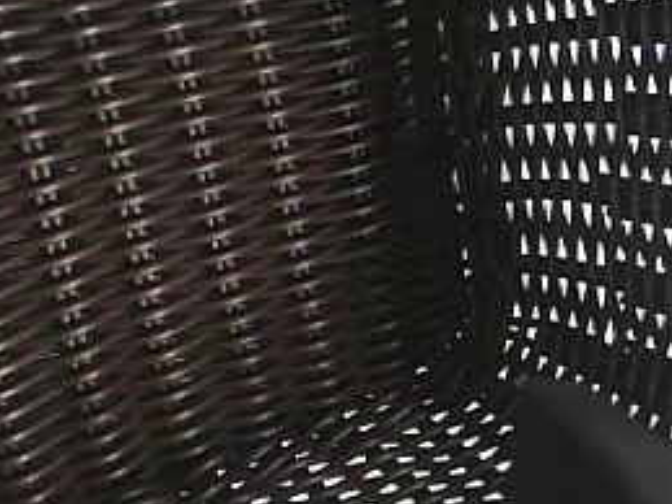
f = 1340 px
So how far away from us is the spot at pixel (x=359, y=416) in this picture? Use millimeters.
335mm
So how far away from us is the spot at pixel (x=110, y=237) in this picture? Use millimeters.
291mm
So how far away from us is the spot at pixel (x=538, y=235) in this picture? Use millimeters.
332mm
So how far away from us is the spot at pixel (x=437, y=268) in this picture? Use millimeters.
346mm
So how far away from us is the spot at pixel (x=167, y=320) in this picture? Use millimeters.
304mm
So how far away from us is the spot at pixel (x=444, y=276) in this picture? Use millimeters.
347mm
